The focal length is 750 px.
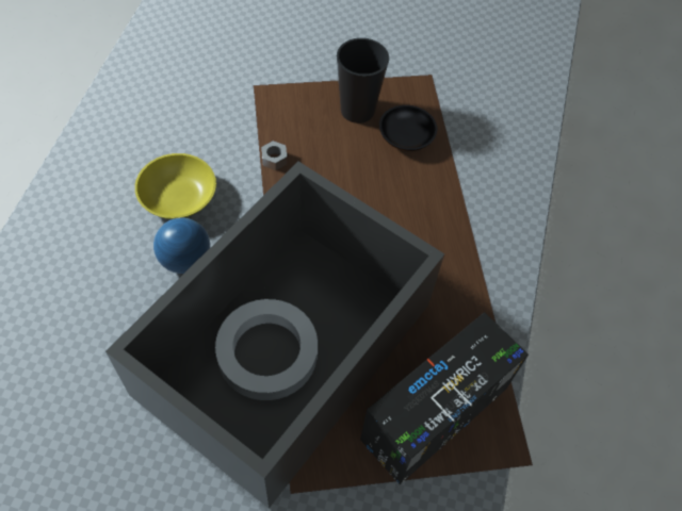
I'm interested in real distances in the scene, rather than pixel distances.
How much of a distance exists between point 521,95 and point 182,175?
50.0cm

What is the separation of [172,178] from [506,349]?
48.5 centimetres

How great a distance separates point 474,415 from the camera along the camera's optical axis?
32.31 inches

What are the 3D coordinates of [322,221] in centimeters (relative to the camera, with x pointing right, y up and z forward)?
(-2.2, 4.0, 89.8)

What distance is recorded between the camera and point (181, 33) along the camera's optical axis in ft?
3.689

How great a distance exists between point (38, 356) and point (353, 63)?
54.6cm

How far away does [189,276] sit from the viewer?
77.4 centimetres

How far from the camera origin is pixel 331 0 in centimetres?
117.8

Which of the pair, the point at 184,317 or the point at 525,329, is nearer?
the point at 184,317

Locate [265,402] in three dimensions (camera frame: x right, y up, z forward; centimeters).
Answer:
(-8.3, -16.3, 82.9)

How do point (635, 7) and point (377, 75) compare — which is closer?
point (377, 75)

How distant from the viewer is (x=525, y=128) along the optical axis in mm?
1060

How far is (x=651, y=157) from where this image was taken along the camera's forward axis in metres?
2.130

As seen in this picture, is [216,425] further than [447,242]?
No

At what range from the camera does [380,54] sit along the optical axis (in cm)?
99.4

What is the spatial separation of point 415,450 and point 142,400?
0.296 metres

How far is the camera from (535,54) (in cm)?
113.7
